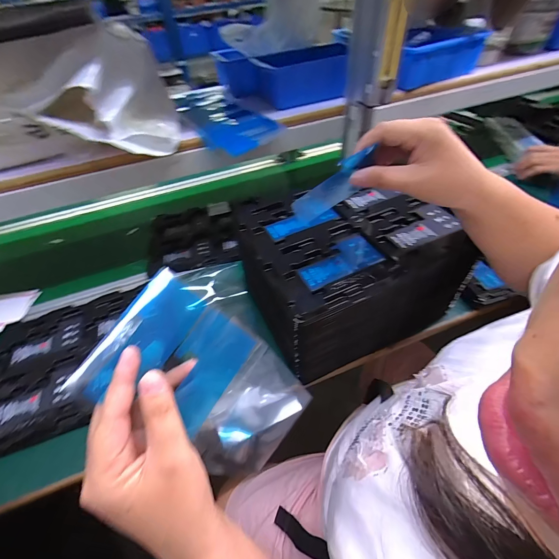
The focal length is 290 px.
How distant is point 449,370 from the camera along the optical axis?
266mm

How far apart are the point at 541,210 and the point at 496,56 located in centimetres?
55.1

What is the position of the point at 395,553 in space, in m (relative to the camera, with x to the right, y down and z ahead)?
(0.066, 0.155, 0.164)

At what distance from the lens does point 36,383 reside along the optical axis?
0.426 metres

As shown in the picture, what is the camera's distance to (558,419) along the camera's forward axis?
0.054 meters

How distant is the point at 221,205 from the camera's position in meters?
0.740

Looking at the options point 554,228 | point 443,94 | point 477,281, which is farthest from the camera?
point 443,94

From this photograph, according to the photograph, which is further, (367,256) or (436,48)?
(436,48)

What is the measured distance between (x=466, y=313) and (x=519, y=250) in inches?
7.79

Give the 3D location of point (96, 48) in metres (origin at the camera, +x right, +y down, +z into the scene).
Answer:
(-0.245, -0.309, 0.387)

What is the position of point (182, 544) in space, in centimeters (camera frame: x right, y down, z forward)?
(-6.3, 17.1, 18.7)

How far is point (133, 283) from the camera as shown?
1.883 ft

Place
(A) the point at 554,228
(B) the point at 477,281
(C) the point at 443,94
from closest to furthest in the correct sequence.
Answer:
(A) the point at 554,228
(B) the point at 477,281
(C) the point at 443,94

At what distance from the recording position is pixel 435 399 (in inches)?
9.47

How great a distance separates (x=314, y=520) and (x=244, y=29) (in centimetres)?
90.5

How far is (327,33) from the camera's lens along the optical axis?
1.982ft

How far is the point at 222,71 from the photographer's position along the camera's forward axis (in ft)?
2.016

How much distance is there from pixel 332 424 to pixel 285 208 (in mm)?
636

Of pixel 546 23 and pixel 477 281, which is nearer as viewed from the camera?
pixel 477 281

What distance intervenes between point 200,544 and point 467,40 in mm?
783

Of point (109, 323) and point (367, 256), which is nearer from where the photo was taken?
point (367, 256)

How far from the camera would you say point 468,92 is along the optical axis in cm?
57.5

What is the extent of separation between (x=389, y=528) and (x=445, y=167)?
0.907ft
